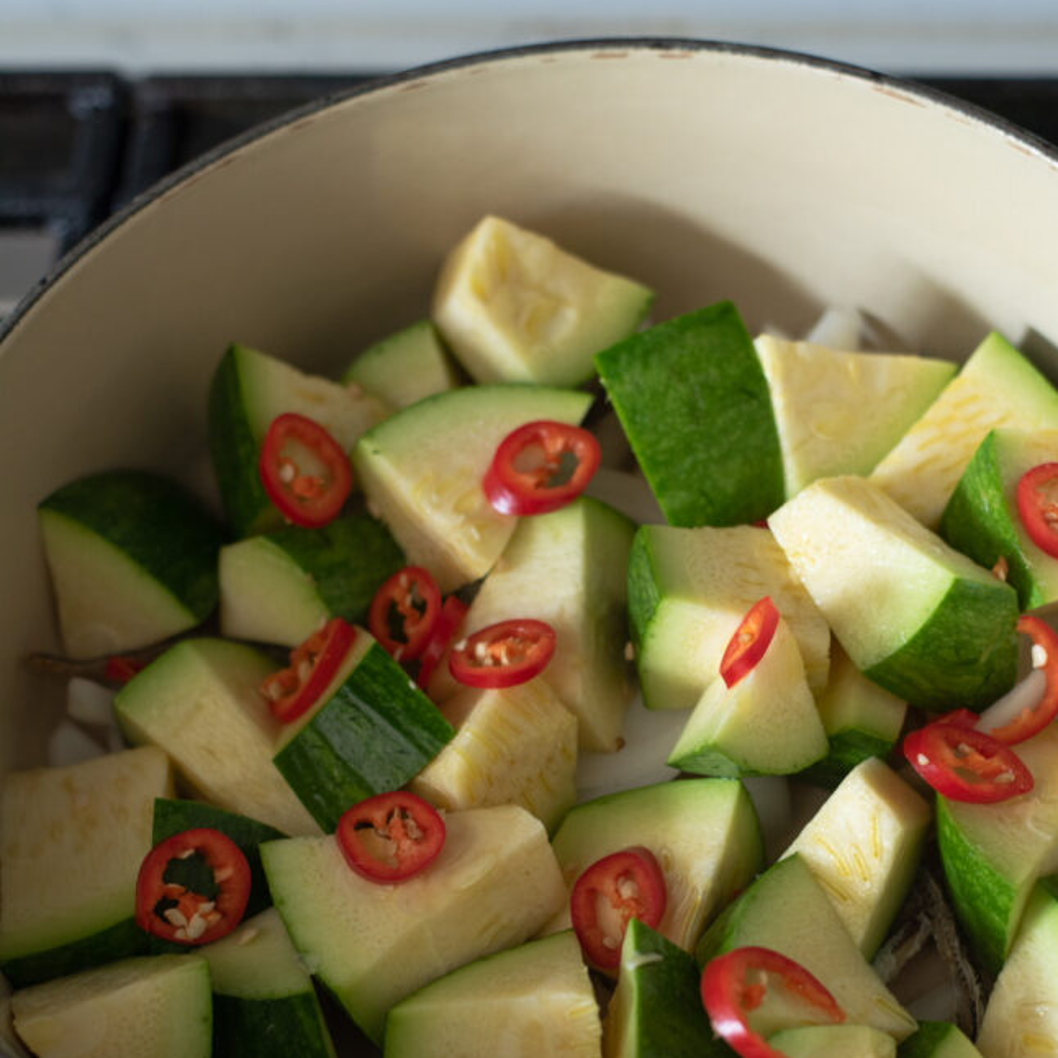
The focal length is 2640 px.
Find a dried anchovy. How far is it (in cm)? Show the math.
Position in the image: (942, 937)
Edges: (911, 885), (976, 1035)
Size in pixels = √((976 - 911)² + (1035 - 885)²) = 163 px
Actual size ≈ 3.1 cm
Distance from the camera = focal length × actual size / size in pixels = 2640 × 3.1 / 163 = 50.2 cm
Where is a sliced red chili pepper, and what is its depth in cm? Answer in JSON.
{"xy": [749, 996], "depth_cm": 45.8}
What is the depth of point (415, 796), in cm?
49.2
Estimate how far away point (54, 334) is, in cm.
50.4
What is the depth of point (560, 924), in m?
0.489
